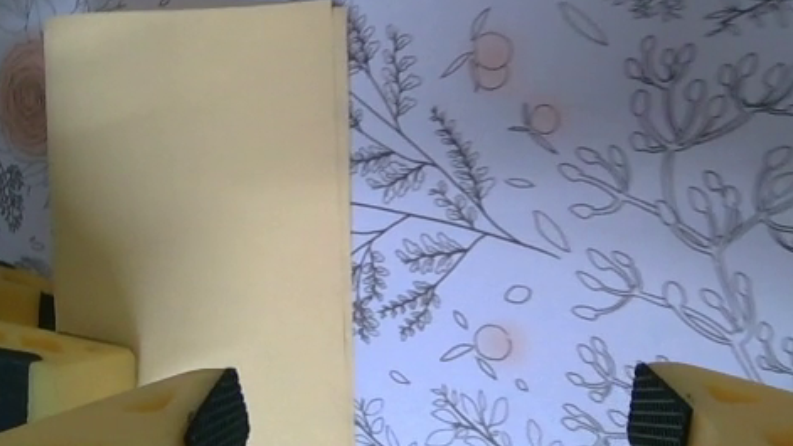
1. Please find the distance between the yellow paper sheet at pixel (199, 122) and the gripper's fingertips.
121 millimeters.
